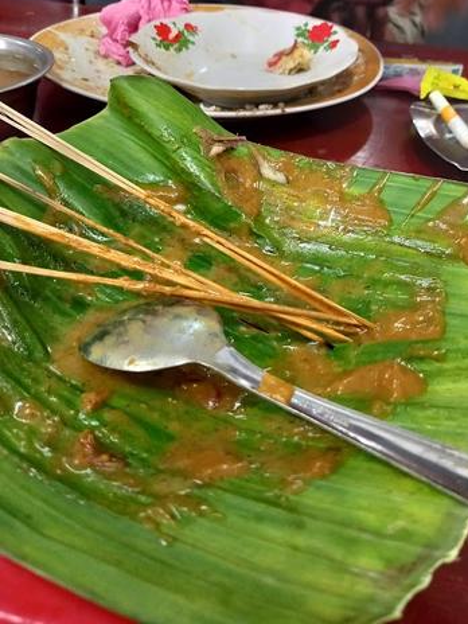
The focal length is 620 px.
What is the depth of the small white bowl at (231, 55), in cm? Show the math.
Edge pixels: (131, 55), (357, 55)
Actual size ≈ 18.6 cm
Size in pixels = 357 − 131 = 226 px
Distance = focal length × actual size / size in pixels = 620 × 18.6 / 226 = 51.0 cm
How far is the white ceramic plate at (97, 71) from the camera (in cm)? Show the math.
Edge pixels: (30, 38), (383, 65)
Actual size ≈ 28.7 cm
Size in pixels = √((383 − 30)² + (65 − 38)²) = 354 px
Distance = focal length × actual size / size in pixels = 620 × 28.7 / 354 = 50.3 cm
